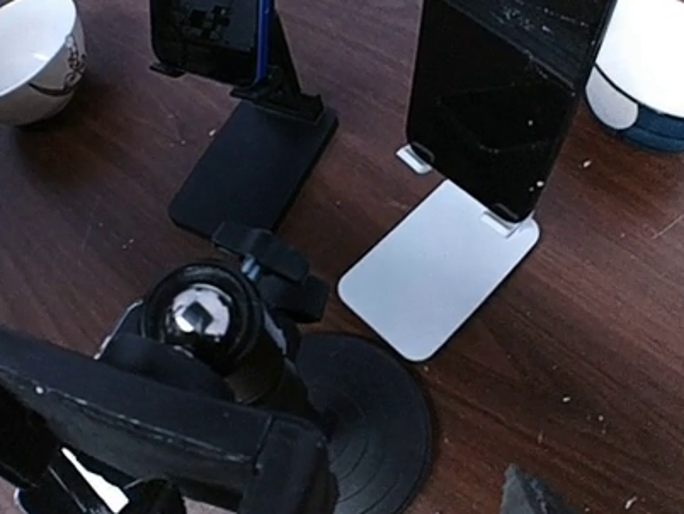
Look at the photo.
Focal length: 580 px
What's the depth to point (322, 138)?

Looks like 36.6 centimeters.

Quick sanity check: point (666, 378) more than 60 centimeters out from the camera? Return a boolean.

False

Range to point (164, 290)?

It's roughly 11.7 centimeters from the lens.

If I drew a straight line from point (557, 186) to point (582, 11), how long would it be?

That's roughly 19.4 centimeters.

